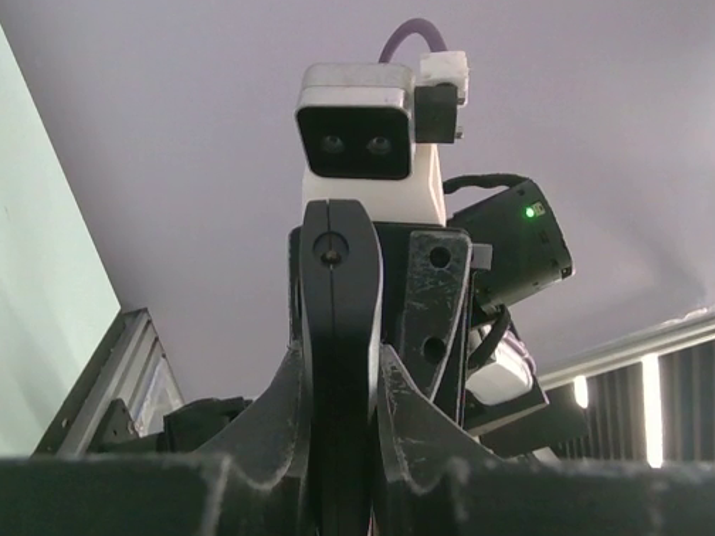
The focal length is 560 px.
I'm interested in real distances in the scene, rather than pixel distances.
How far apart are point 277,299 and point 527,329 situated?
16.29 inches

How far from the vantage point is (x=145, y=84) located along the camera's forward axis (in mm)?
690

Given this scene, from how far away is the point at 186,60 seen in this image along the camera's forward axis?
0.69m

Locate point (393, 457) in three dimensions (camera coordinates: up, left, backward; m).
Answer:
(-0.027, -0.005, -0.080)

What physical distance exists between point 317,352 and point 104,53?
71.3cm

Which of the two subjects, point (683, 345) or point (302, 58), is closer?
point (302, 58)

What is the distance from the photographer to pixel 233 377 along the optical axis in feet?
2.81

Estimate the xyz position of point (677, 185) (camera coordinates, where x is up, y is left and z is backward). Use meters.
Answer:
(0.131, -0.504, -0.869)

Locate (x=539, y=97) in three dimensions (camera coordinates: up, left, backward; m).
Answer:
(0.241, -0.257, -0.779)

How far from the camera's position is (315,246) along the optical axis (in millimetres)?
95

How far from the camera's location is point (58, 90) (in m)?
0.68

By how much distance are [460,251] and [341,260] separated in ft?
0.39

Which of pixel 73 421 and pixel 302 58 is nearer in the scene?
pixel 73 421

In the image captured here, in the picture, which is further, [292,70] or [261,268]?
[261,268]

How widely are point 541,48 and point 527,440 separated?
0.72 meters

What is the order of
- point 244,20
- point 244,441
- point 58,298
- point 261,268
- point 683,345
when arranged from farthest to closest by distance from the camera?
point 683,345, point 261,268, point 244,20, point 58,298, point 244,441

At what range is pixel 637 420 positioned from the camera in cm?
308.6

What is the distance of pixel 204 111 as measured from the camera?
2.341 ft

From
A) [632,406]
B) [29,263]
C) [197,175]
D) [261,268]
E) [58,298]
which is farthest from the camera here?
[632,406]

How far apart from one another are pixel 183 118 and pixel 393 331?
1.941ft

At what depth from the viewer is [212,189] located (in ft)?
2.46

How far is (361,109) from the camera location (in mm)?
200

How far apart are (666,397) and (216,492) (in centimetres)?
319.9
